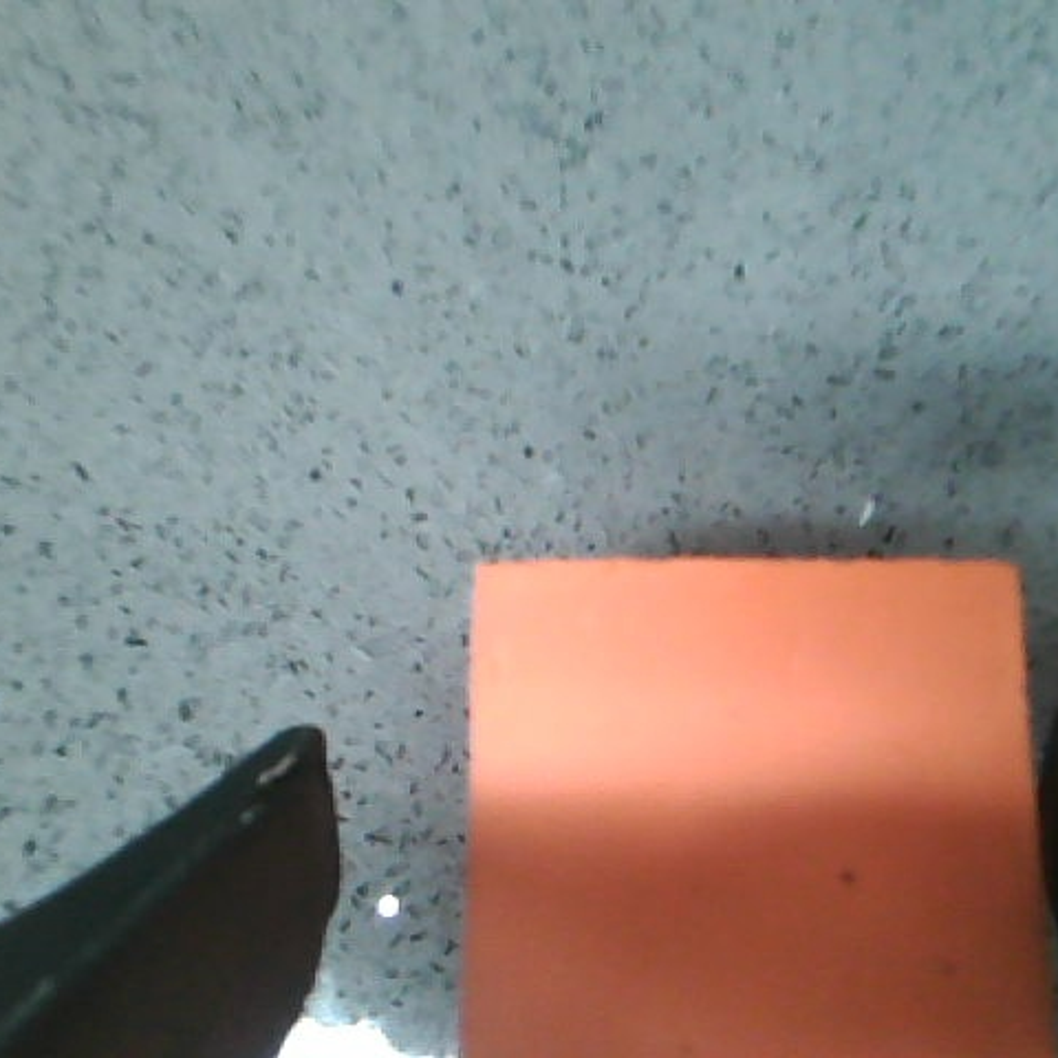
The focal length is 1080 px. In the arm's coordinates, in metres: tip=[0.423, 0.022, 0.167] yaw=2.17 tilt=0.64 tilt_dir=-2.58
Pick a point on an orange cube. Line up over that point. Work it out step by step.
Orange cube: pixel (748, 796)
Going straight down, the gripper lands at: (712, 801)
Gap right in the picture ≈ 0.004 m
Gap up in the picture ≈ 0.000 m
Picture right, in the arm's axes = (cos(yaw), sin(yaw)) = (cos(2.17), sin(2.17)) = (-0.564, 0.826)
Picture up, in the arm's axes = (-sin(yaw), cos(yaw)) = (-0.826, -0.564)
Move = gap right × picture right + gap up × picture up = 0.004 × (-0.564, 0.826) + 0.000 × (-0.826, -0.564) = (-0.002, 0.003) m
Goal = tip + move = (0.423, 0.022) + (-0.002, 0.003) = (0.421, 0.025) m
Distance to move = √((-0.002)² + 0.003²) = 0.004 m
Already lined up (within 0.02 m)? 0.004 < 0.02, so yes
